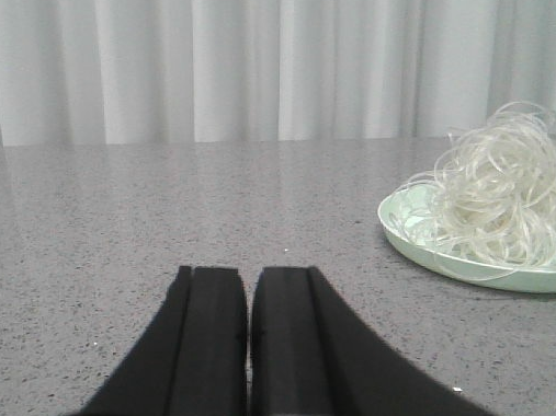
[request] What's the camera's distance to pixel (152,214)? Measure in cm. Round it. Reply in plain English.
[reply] In this image, the depth of pixel (152,214) is roughly 51 cm.
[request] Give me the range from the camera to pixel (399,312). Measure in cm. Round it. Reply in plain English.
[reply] The distance from the camera to pixel (399,312) is 34 cm.
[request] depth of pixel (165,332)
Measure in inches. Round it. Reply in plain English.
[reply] Pixel (165,332) lies at roughly 4 in from the camera.
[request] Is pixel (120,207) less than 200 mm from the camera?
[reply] no
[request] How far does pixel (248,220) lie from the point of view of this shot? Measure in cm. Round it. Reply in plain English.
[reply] In camera coordinates, pixel (248,220) has a depth of 49 cm.
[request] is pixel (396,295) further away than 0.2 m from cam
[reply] yes
